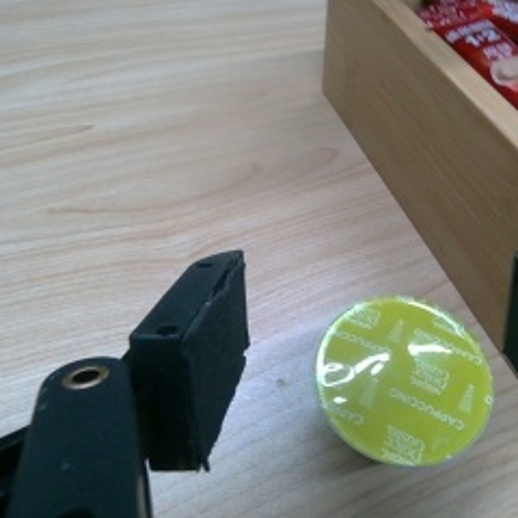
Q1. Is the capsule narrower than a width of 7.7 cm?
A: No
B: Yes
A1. B

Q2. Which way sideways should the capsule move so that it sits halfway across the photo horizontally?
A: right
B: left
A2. B

